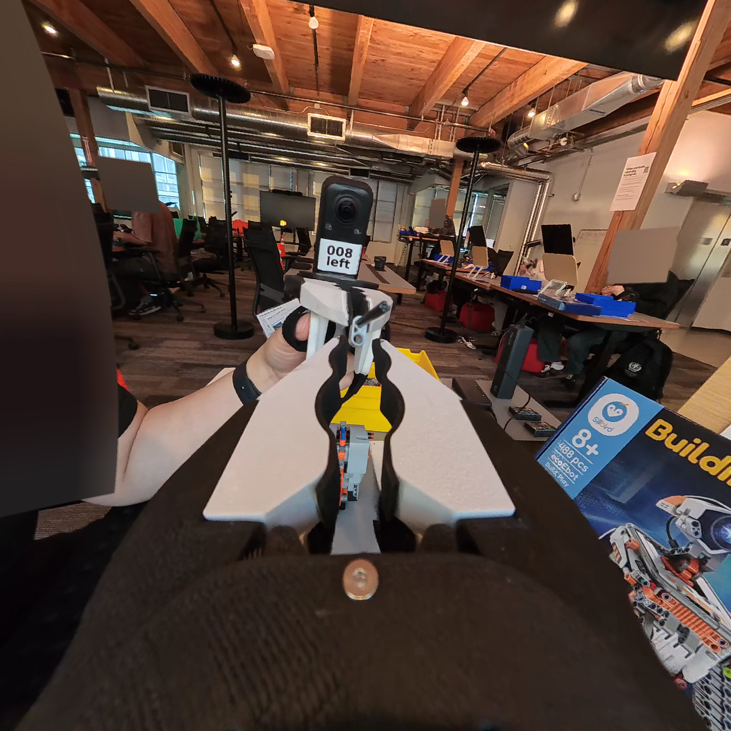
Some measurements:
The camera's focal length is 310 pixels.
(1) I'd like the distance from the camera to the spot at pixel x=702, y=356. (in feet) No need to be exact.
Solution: 13 ft or so.
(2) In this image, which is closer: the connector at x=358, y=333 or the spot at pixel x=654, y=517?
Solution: The connector at x=358, y=333, it seems.
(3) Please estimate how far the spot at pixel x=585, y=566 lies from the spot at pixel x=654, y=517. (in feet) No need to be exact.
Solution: Looks like 1 ft.
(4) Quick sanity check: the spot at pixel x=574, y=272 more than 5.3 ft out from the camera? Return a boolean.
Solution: True
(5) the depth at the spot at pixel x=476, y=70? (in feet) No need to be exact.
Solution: About 15 ft.
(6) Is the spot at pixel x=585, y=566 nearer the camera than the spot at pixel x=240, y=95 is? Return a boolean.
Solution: True
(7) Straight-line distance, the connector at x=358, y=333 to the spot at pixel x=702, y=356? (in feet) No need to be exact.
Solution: About 19 ft.
